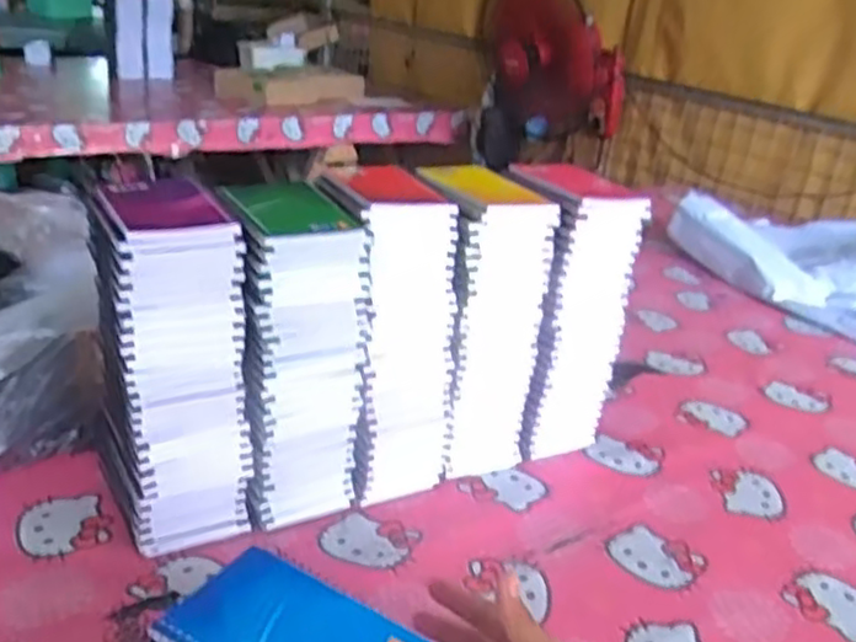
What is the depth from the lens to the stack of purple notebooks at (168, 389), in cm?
69.8
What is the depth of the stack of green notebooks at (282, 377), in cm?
71.4
